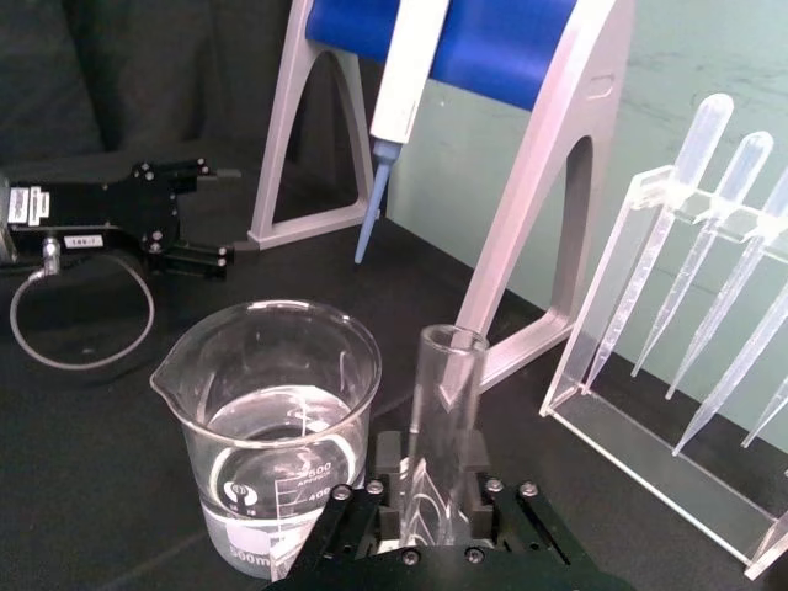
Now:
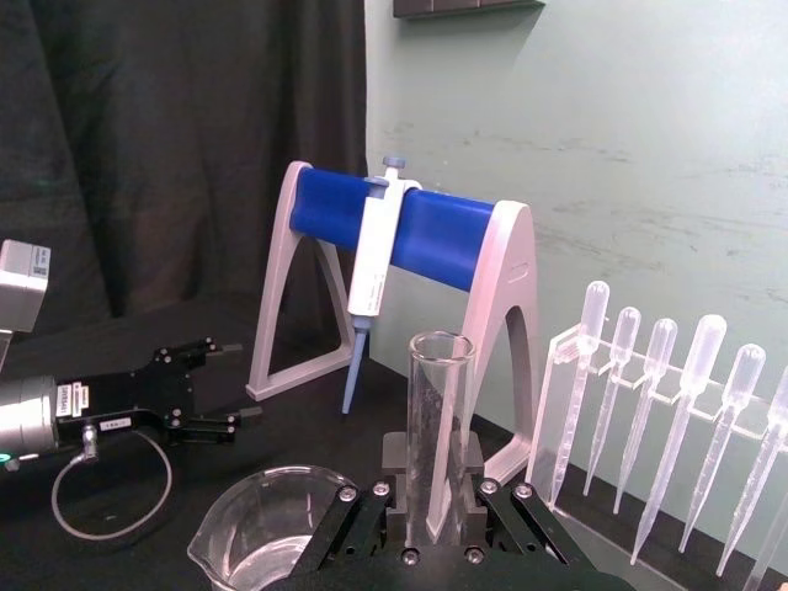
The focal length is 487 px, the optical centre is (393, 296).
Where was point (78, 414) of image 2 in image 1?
[35, 222]
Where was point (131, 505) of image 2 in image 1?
[111, 341]
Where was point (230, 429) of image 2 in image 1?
[221, 261]
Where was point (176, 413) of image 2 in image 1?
[157, 236]
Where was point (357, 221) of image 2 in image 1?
[391, 18]
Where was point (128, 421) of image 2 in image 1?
[99, 240]
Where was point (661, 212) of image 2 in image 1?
[763, 68]
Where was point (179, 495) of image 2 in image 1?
[165, 336]
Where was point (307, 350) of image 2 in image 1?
[318, 203]
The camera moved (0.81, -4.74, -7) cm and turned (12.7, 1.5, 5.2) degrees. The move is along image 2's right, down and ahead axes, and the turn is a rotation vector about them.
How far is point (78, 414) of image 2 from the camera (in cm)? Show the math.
Same point in image 1: (35, 222)
Lens distortion: small
Corrected for the turn = (35, 222) rotated by (-12.7, -1.5, -5.2) degrees = (15, 364)
Shift in x = 15 - 78 = -63 px
Pixels from centre = 15 - 393 = -378 px
Depth = (focal length × move right - pixels from centre × move ahead) / shift = (487 × 0.81 - (-378) × (-7)) / (-63) = (394.47 - 2646) / (-63) = -2251.53 / (-63) = 35.7 cm
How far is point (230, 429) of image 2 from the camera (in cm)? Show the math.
Same point in image 1: (221, 261)
Lens distortion: small
Corrected for the turn = (221, 261) rotated by (-12.7, -1.5, -5.2) degrees = (207, 386)
Shift in y = 386 - 429 = -43 px
Pixels from centre = 386 - 296 = 90 px
Depth = (focal length × move down - pixels from centre × move ahead) / shift = (487 × (-4.74) - 90 × (-7)) / (-43) = (-2308.38 - (-630)) / (-43) = -1678.38 / (-43) = 39.0 cm
